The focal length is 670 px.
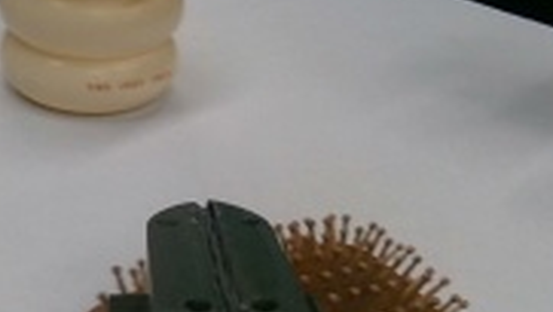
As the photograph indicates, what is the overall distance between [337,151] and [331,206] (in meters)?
0.053

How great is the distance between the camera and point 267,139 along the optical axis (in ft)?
1.214

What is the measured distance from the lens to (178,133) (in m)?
0.359

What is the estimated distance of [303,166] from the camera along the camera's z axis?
35.4 cm

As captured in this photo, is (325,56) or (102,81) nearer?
(102,81)

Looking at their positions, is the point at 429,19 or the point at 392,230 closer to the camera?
the point at 392,230

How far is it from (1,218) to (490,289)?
208 millimetres

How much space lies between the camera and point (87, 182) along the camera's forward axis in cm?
30.5

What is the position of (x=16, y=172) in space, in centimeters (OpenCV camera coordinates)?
(-12.3, 0.7, 30.0)

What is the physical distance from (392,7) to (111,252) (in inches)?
15.60

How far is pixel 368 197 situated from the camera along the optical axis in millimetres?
340

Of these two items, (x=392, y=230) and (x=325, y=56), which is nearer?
(x=392, y=230)

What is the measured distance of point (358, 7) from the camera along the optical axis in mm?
581

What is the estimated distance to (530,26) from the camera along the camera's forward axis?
23.79 inches

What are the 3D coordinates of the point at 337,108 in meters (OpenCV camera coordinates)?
(0.034, -0.028, 0.419)

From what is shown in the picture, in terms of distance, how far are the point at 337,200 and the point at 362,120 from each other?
89mm

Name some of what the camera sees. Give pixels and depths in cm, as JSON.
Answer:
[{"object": "brown wooden paddle hairbrush", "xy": [386, 298], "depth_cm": 24.3}]

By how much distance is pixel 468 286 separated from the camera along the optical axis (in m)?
0.294
